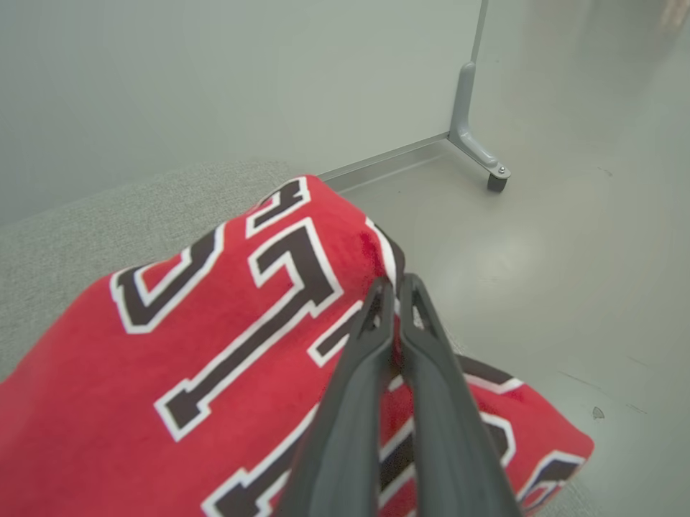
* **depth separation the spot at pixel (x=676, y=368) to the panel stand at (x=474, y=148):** 36cm
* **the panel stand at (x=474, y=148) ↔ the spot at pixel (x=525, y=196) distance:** 17cm
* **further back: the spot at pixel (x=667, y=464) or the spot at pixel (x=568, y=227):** The spot at pixel (x=568, y=227)
